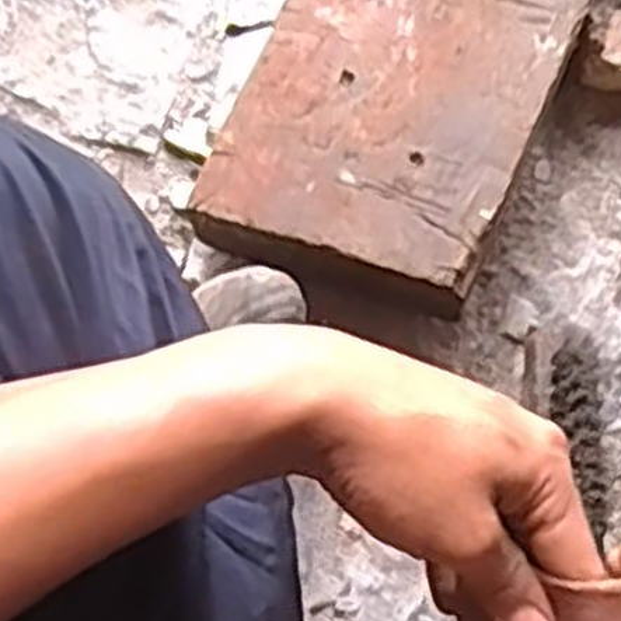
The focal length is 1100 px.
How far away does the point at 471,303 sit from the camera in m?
0.656

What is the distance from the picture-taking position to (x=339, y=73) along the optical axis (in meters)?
0.594

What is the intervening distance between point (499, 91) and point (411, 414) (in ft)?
0.907

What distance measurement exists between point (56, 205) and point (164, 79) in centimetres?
31.3

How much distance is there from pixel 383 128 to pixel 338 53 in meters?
0.054

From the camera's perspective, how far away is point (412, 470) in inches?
14.05

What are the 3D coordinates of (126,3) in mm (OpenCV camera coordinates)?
(-118, -197, 698)

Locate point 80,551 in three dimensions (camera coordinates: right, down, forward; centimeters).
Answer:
(-7.1, 7.4, 34.3)

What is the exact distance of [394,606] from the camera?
0.601 meters

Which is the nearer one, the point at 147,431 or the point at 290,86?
the point at 147,431

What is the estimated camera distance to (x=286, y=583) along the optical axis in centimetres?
46.5

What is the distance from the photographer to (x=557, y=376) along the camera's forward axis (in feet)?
1.942

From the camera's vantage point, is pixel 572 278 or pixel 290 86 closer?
pixel 290 86

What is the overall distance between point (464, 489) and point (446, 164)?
0.250 meters

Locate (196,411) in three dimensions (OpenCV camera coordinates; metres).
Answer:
(-0.035, 0.031, 0.338)

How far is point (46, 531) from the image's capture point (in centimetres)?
33.1

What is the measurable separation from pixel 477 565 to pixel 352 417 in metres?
0.081

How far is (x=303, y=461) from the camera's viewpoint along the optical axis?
0.360 m

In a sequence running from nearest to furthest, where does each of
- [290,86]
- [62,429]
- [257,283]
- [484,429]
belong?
[62,429]
[484,429]
[257,283]
[290,86]

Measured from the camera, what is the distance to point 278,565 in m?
0.463

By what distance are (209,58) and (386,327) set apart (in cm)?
20.7

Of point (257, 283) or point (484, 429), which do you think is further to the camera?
point (257, 283)

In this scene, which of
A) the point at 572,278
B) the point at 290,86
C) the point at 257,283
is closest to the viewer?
the point at 257,283
